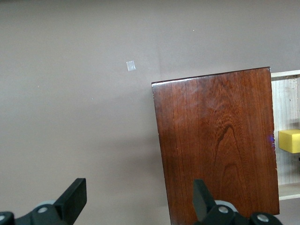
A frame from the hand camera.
Prompt: The box near (x=215, y=140) is to the right of the end effector, true? Write 1 for yes and 0 for no.
Response: 1

Prompt: What distance along the pointing axis separates the jaws from the box near (x=215, y=140)? Roughly is fine.
Response: Around 9 inches

